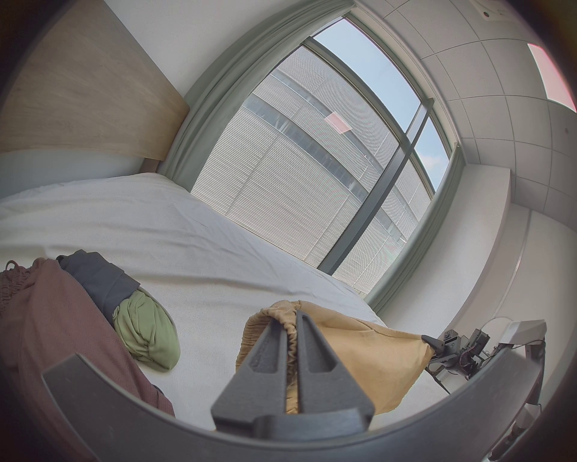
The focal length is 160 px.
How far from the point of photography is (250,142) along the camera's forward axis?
1.024 metres

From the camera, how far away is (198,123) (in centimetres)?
76.0

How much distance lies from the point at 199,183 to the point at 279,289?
3.073 feet

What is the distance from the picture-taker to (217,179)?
1.040 meters

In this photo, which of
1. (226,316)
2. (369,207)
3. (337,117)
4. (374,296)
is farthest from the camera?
(374,296)

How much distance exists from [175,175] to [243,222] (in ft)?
1.978

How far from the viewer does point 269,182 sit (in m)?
1.154

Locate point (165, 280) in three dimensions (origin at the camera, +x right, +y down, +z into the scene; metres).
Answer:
(-0.279, 0.113, 0.287)

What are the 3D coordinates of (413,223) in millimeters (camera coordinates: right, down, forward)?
(1547, -94, 1589)

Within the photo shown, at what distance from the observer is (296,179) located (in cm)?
120.5

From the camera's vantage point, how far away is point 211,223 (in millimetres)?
754

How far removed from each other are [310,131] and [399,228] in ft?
4.612

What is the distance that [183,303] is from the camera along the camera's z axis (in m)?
0.276

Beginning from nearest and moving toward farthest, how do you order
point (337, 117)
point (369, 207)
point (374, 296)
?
1. point (337, 117)
2. point (369, 207)
3. point (374, 296)

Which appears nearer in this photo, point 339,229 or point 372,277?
point 339,229

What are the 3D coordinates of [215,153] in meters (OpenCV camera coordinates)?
(-0.521, -0.558, 0.979)

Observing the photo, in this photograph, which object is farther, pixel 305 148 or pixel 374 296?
pixel 374 296

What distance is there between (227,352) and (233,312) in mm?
116

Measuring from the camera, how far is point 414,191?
1.465 m

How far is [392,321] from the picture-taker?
1.502 meters

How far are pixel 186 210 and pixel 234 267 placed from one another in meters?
0.403

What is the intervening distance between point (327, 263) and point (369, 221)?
566 mm
